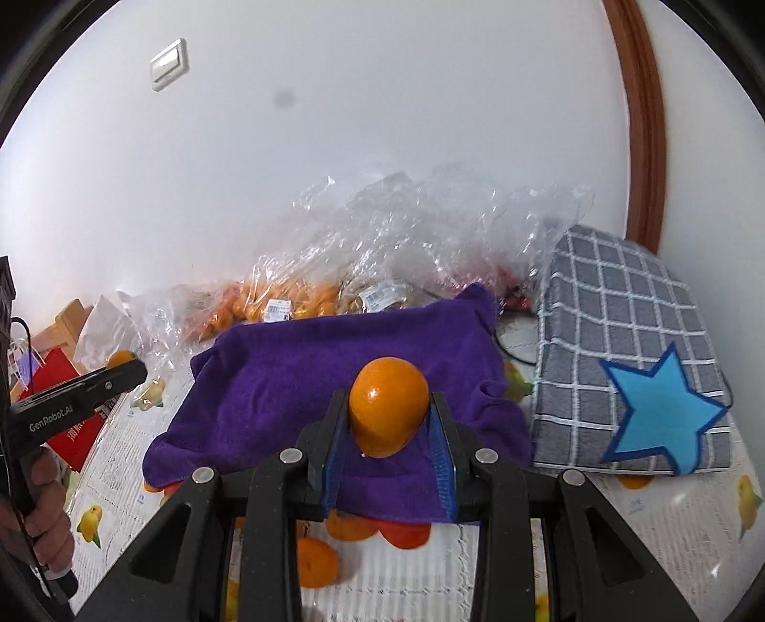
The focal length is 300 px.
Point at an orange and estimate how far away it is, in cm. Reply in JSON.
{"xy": [388, 398], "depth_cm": 10.1}
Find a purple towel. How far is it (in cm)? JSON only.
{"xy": [267, 381], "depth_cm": 33.2}
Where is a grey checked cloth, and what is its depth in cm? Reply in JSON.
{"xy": [612, 303], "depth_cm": 26.6}
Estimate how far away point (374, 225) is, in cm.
40.4
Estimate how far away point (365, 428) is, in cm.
10.2
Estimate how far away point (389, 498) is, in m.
0.181
